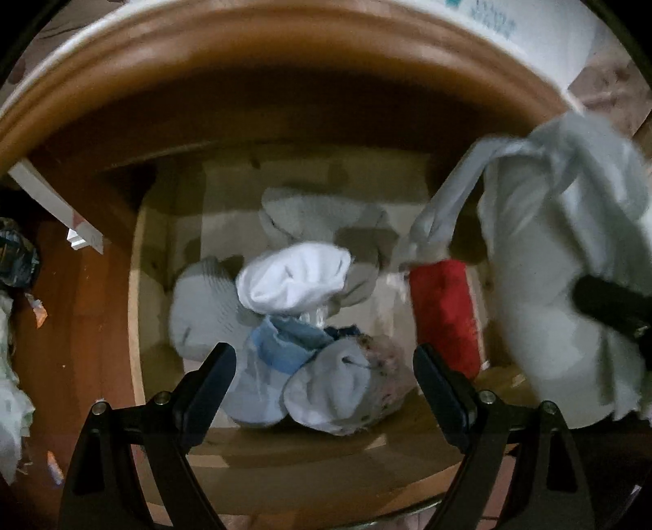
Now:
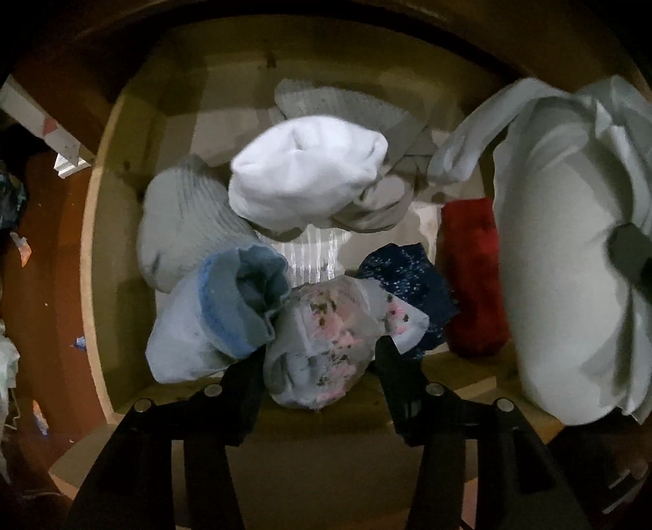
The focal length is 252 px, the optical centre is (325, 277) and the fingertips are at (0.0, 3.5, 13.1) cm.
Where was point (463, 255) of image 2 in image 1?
[427, 311]
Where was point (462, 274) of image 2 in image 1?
[428, 328]
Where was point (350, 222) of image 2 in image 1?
[330, 302]
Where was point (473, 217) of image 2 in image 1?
[433, 279]
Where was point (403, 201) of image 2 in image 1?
[370, 279]
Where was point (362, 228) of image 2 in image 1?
[341, 304]
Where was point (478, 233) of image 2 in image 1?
[438, 292]
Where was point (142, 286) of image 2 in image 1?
[173, 356]
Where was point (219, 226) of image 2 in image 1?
[232, 313]
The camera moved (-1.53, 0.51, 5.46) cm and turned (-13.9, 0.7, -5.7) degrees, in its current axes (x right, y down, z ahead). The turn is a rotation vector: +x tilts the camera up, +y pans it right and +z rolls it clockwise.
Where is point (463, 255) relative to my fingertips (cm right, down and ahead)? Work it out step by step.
Same point in image 1: (427, 311)
Lens distortion: too large to triangulate
Estimated depth ~ 18.2 cm
Right of the camera ~ 11.2 cm
Down from the camera ~ -1.8 cm
Offset = (right, down, depth) - fingertips = (11.2, -1.8, 18.2) - (0.0, 3.5, 13.1) = (11.2, -5.3, 5.1) cm
Would the fingertips close on that exact spot? no
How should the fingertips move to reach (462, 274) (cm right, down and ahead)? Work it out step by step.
Same point in image 1: (428, 328)
Lens distortion: too large to triangulate
Estimated depth ~ 18.2 cm
Right of the camera ~ 11.1 cm
Down from the camera ~ -0.2 cm
Offset = (right, down, depth) - fingertips = (11.1, -0.2, 18.2) - (0.0, 3.5, 13.1) = (11.1, -3.7, 5.1) cm
Would the fingertips close on that exact spot? no
